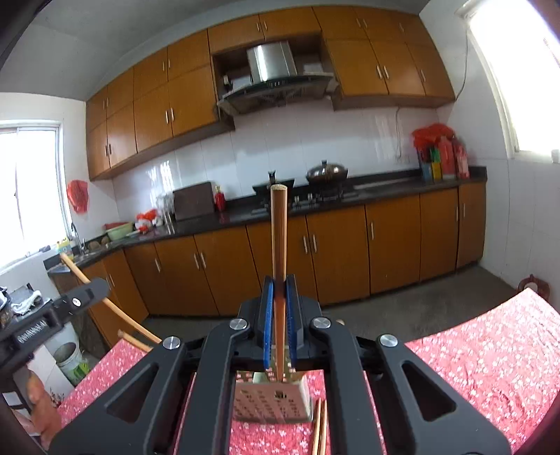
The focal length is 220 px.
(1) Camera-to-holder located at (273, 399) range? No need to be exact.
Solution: Approximately 0.2 metres
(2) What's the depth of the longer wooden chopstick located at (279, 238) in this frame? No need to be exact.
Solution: Approximately 0.1 metres
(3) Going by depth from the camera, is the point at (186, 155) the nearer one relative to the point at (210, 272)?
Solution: No
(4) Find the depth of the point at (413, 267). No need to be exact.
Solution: Approximately 1.3 metres
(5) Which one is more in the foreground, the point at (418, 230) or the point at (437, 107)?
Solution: The point at (418, 230)
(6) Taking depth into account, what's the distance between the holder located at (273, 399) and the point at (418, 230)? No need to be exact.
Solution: Approximately 1.5 metres
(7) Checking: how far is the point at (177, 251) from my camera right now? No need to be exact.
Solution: Approximately 1.4 metres
